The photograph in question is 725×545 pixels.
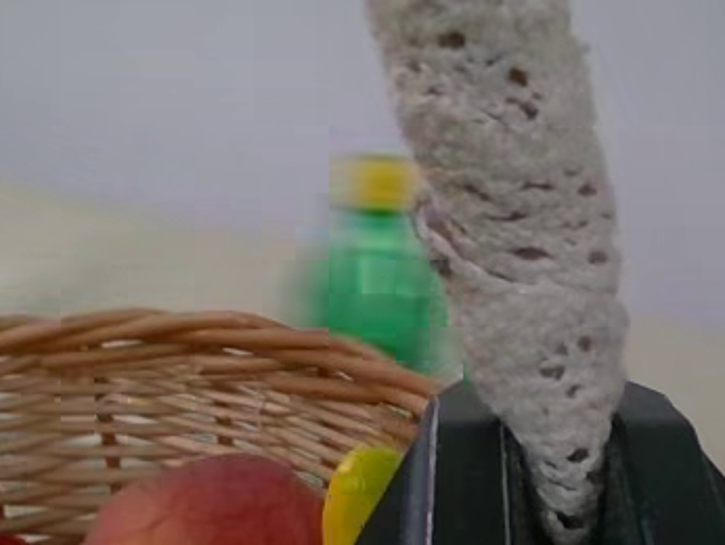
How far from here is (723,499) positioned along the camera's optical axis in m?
0.061

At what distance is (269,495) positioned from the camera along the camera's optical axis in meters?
0.208

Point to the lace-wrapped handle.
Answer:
[495,172]

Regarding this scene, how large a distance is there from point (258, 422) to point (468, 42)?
193 millimetres

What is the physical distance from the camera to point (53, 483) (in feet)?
0.792

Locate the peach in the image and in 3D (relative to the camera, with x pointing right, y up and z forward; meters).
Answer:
(204, 539), at (-0.038, -0.064, 0.198)

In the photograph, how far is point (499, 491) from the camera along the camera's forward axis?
0.063 meters

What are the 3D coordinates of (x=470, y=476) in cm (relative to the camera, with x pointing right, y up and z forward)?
(0.9, -1.6, 6.4)

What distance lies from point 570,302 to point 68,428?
20.5cm

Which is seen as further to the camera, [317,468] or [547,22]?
[317,468]

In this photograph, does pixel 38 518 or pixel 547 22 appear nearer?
pixel 547 22

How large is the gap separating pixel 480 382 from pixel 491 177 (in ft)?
0.057

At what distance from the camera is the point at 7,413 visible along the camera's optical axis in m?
0.236

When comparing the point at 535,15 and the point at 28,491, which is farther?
the point at 28,491

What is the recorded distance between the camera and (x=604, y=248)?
6.8 cm

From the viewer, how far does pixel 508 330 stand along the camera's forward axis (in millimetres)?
68

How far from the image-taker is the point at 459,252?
0.068 m

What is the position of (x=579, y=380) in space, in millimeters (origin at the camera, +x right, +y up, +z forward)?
(18, -9, 68)
